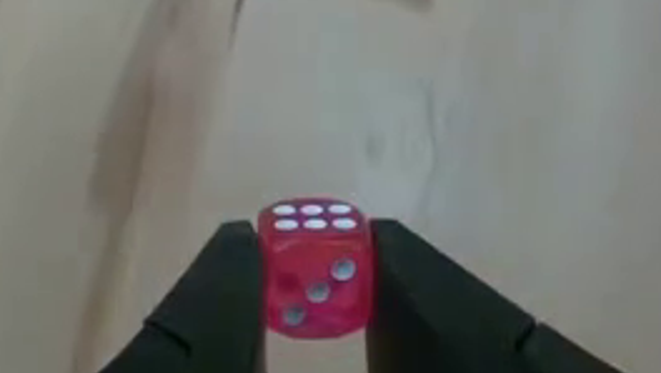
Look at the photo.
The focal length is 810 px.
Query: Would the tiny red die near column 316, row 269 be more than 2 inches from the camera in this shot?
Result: Yep
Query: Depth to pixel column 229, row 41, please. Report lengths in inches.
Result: 7.3 inches
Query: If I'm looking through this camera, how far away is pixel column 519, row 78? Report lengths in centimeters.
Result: 19.4 centimeters
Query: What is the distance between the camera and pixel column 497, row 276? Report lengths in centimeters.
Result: 19.3 centimeters
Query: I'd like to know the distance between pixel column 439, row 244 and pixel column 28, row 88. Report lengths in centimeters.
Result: 10.1 centimeters
